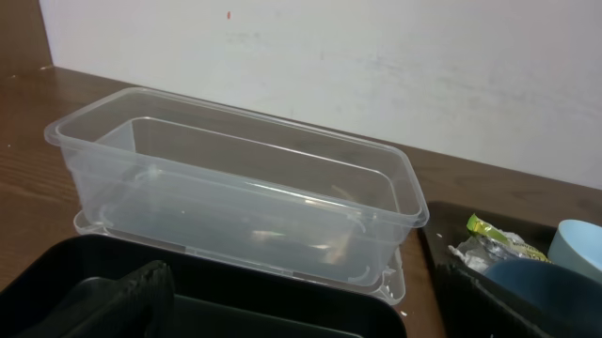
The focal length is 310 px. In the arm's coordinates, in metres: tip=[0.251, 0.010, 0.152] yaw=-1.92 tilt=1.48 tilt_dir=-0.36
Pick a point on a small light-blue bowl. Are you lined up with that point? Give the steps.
Small light-blue bowl: pixel (576, 248)
Going straight down, the gripper lands: below the image
Gap right in the image: about 0.353 m
Gap up in the image: about 0.194 m
Image right, in the arm's axes = (cos(yaw), sin(yaw)) = (cos(-1.92), sin(-1.92)) = (-0.342, -0.940)
Image up, in the arm's axes = (-sin(yaw), cos(yaw)) = (0.940, -0.342)
Move = gap right * image right + gap up * image up = 0.353 * (-0.342, -0.940) + 0.194 * (0.940, -0.342) = (0.062, -0.398) m
Target = tip + move = (0.251, 0.010) + (0.062, -0.398) = (0.313, -0.388) m
Length of the move = sqrt(0.062^2 + (-0.398)^2) = 0.403 m
Lined up (within 0.02 m)? 0.403 >= 0.02, so no
